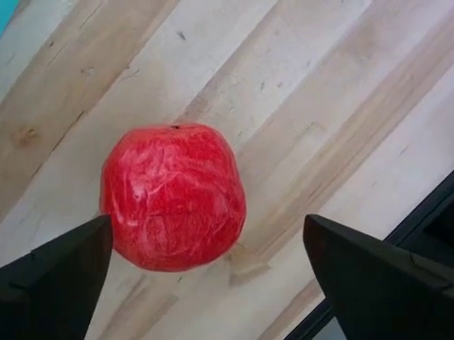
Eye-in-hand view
Input: Compute the distance along the gripper's forward axis from the finger tips to the red apple @ (172, 197). Report lengths in inches.
Output: 0.9
Input: If the jaws kept going straight ahead, would they pass within 1 in of the red apple @ (172, 197)? (Y/N)
Output: Y
